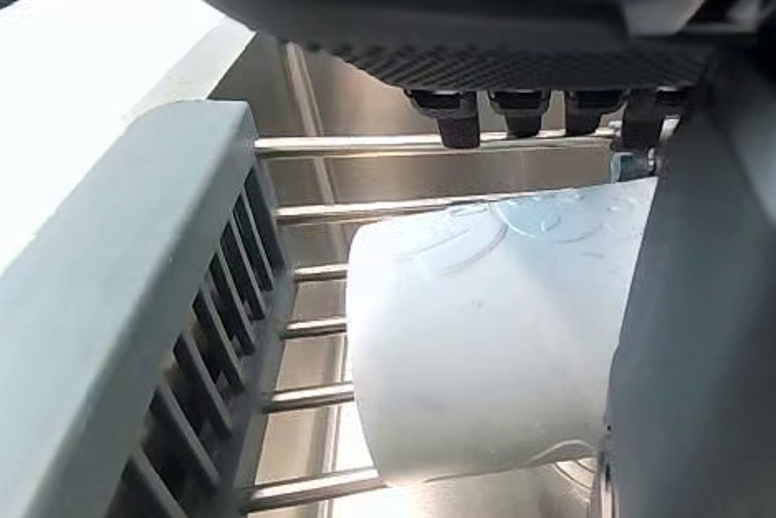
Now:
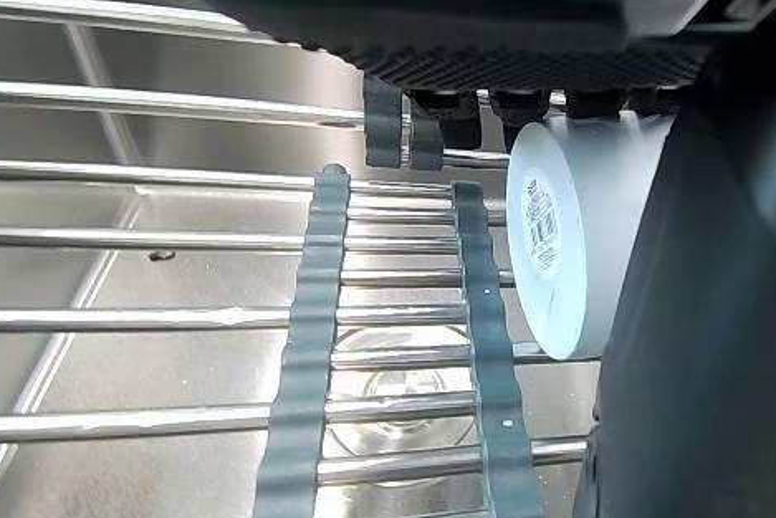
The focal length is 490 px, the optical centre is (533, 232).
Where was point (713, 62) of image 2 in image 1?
on the gripper
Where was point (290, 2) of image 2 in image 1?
on the gripper
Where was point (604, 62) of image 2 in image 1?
on the gripper
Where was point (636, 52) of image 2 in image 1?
on the gripper
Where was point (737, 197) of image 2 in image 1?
on the gripper
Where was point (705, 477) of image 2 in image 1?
on the gripper
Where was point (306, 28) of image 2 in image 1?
on the gripper
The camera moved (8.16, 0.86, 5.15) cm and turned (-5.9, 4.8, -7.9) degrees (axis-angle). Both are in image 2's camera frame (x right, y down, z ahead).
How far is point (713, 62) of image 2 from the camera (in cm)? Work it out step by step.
In image 1: it moves with the camera, so can't triangulate
Depth by eye: about 5.5 cm
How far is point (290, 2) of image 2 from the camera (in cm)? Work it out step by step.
In image 1: it moves with the camera, so can't triangulate
Depth by eye: about 5.0 cm
